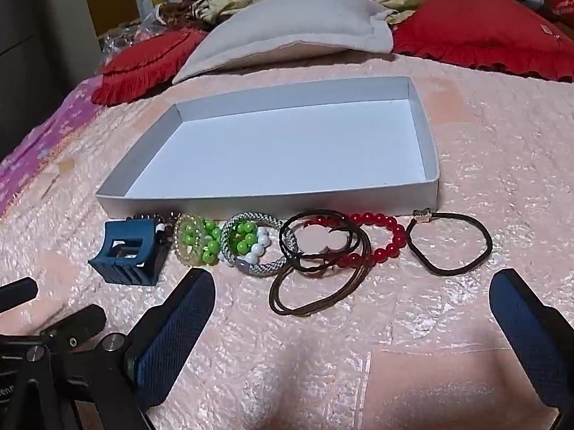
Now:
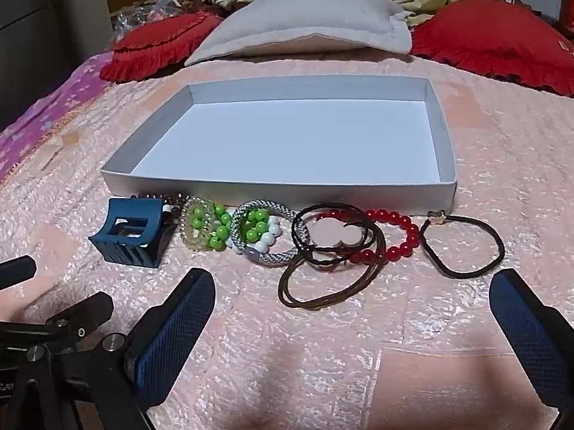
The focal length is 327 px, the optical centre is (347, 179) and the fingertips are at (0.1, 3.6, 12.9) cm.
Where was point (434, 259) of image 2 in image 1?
[420, 258]
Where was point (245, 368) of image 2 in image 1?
[241, 376]
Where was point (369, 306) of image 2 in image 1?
[357, 309]
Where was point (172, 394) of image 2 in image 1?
[173, 402]
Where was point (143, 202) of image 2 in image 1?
[137, 223]
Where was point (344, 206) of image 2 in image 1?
[329, 212]
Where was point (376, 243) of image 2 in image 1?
[362, 246]
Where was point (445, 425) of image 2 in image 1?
[437, 423]
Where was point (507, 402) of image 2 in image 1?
[498, 398]
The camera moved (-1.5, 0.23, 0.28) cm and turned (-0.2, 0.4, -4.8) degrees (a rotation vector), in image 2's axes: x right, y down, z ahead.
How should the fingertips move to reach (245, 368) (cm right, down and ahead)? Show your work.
Same point in image 1: (241, 376)
Lens distortion: too large to triangulate
Estimated depth ≈ 15.6 cm
Right of the camera ≈ -5.8 cm
Down from the camera ≈ 10.7 cm
From the fingertips = (right, down, depth) − fingertips = (-5.8, 10.7, 15.6) − (0.1, 3.6, 12.9) = (-5.9, 7.1, 2.7) cm
Would the fingertips close on that exact spot? no
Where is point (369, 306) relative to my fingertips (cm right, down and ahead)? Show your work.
Same point in image 1: (357, 309)
Lens distortion: small
Corrected for the turn = (357, 309) rotated by (0.2, -0.4, 4.8) degrees = (344, 308)
Shift in x = 344 − 369 = -25 px
Pixels from centre = 344 − 347 = -3 px
Depth = (focal length × move right − pixels from centre × move ahead) ÷ shift = (327 × (-1.5) − (-3) × 0.28) ÷ (-25) = (-490.5 − (-0.84)) ÷ (-25) = -489.66 ÷ (-25) = 19.6 cm
Right of the camera ≈ 1.4 cm
Down from the camera ≈ 8.0 cm
From the fingertips = (right, down, depth) − fingertips = (1.4, 8.0, 19.6) − (0.1, 3.6, 12.9) = (1.3, 4.4, 6.7) cm
Would the fingertips close on that exact spot? no
